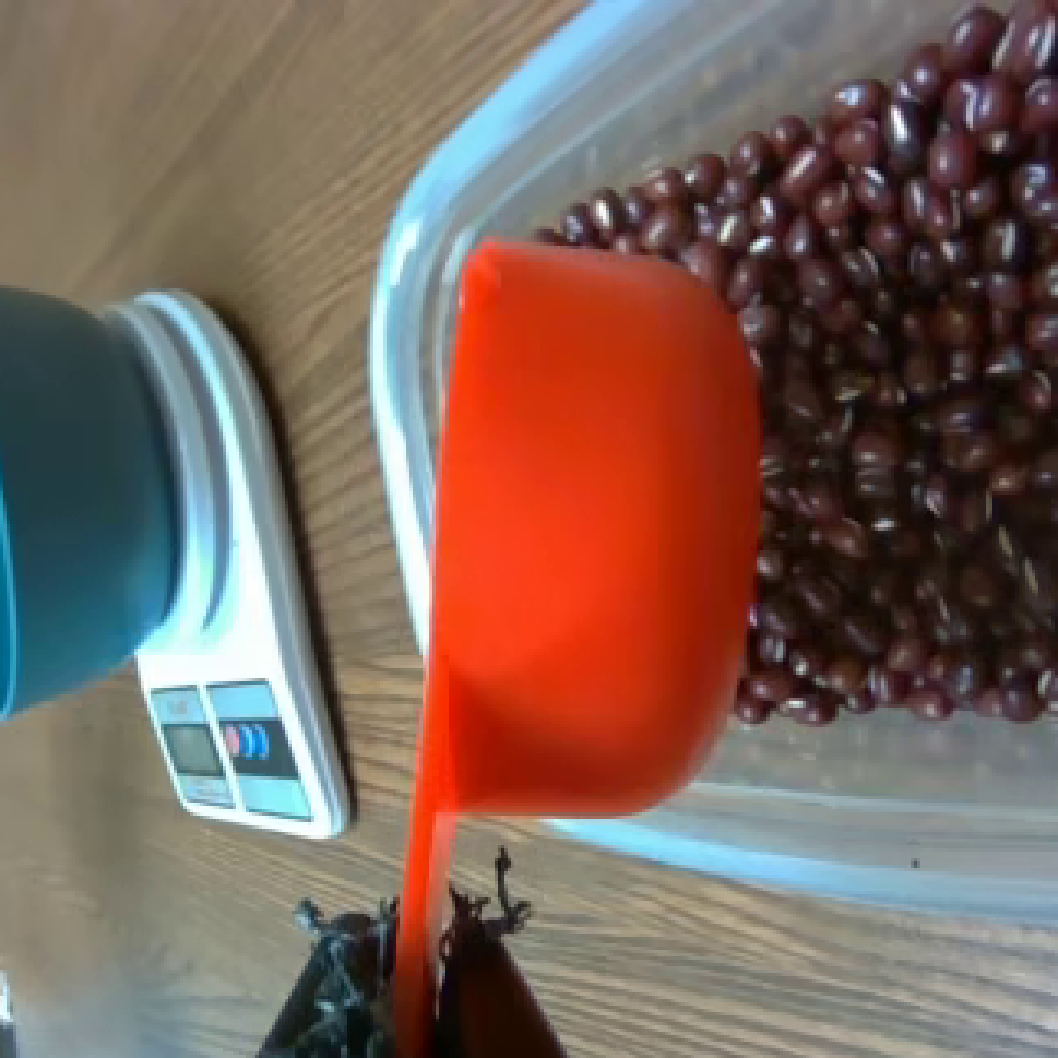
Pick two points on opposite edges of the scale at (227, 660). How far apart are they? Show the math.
Physical size: about 21.4 cm
Edges: (150, 292), (263, 828)
Apparent size = sqrt((263 - 150)^2 + (828 - 292)^2) = 548 px
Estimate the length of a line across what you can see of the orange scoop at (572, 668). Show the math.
Physical size: about 2.8 cm
Edges: (429, 656), (736, 683)
Apparent size = sqrt((736 - 429)^2 + (683 - 656)^2) = 308 px
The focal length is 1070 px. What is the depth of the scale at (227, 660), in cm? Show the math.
Depth = focal length * physical size / apparent size = 1070 * 21.4 / 548 = 41.8 cm
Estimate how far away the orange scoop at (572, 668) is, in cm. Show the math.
Depth = focal length * physical size / apparent size = 1070 * 2.8 / 308 = 9.7 cm
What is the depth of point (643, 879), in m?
0.267
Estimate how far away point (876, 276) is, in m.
0.152
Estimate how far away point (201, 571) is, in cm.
38.6
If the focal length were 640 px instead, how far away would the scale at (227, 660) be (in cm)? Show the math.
Depth = focal length * physical size / apparent size = 640 * 21.4 / 548 = 25.0 cm
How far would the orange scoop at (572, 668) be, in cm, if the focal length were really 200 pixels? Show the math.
Depth = focal length * physical size / apparent size = 200 * 2.8 / 308 = 1.8 cm
